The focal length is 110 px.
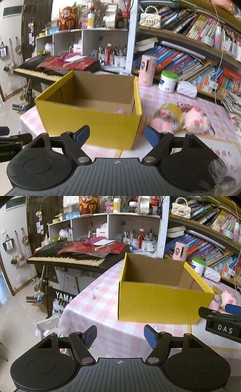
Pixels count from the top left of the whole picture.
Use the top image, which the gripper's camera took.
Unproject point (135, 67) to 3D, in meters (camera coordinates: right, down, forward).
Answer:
(0.130, -0.224, 0.731)

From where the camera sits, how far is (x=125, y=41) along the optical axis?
33.70 inches

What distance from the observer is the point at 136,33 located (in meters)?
0.617

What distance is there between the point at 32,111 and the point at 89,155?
11.29 inches

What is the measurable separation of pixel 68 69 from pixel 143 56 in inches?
16.26

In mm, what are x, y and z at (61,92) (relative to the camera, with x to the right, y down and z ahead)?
(-172, -24, 324)

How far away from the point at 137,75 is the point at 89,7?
81.2cm

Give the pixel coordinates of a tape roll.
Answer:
(173,114)

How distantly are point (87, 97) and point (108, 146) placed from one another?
236 mm

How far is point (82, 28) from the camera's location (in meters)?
0.742

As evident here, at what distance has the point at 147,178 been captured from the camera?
4.2cm

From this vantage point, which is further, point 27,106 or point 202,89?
point 27,106

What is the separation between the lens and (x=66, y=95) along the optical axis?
359 mm

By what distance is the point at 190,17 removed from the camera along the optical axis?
1.370 feet

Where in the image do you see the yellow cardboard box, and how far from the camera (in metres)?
(90, 119), 0.209 metres

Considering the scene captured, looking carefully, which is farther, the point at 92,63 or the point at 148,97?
the point at 92,63

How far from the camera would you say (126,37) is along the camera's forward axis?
838 millimetres

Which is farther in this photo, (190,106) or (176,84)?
(176,84)

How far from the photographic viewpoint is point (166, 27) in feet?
1.687
